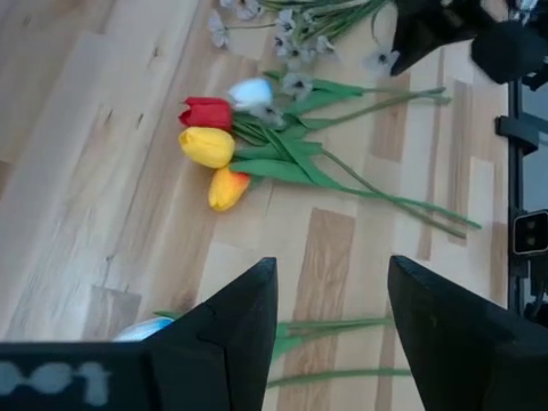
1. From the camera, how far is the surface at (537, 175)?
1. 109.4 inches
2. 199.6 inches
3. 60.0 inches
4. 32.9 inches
3
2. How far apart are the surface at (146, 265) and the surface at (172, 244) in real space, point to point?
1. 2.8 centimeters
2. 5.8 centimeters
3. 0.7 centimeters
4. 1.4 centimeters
1
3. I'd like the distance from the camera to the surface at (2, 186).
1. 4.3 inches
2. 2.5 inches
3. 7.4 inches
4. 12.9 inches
4
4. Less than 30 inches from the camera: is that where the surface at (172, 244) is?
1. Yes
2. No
1
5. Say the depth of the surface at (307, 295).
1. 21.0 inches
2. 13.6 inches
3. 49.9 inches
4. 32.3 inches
2
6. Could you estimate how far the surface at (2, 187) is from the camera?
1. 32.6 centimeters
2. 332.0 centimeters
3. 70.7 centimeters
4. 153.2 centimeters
1
